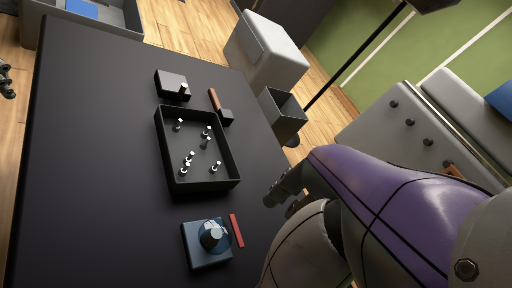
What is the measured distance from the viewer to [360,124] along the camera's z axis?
3.04 metres

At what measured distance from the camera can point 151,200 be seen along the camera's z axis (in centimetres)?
64.5

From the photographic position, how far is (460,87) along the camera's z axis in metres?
2.44

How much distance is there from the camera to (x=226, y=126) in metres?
0.99

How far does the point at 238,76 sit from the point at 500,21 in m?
4.06

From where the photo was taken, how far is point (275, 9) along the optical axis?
4.15 metres

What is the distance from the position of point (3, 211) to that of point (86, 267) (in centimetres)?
96.5

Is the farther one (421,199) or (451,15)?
(451,15)

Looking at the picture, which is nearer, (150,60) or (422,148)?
(150,60)

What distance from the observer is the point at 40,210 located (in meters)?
0.51

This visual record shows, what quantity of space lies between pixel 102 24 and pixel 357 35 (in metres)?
4.57

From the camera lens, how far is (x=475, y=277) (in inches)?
1.61

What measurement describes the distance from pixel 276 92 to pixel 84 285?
1.96 meters

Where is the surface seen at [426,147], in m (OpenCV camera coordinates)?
(1.735, 0.036, 2.492)

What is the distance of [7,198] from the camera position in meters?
1.11

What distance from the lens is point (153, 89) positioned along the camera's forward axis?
912 mm

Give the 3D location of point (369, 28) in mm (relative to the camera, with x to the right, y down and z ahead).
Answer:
(2149, -2187, 4635)

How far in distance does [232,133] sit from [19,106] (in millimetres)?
1312

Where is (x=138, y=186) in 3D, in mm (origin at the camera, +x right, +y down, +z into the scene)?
(-312, 113, 650)

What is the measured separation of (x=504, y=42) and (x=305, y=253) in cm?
471.5

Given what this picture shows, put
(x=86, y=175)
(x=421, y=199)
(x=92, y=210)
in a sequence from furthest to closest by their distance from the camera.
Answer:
(x=86, y=175), (x=92, y=210), (x=421, y=199)

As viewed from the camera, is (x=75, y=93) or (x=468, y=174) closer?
(x=75, y=93)

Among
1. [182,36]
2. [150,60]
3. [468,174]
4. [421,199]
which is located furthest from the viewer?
[182,36]
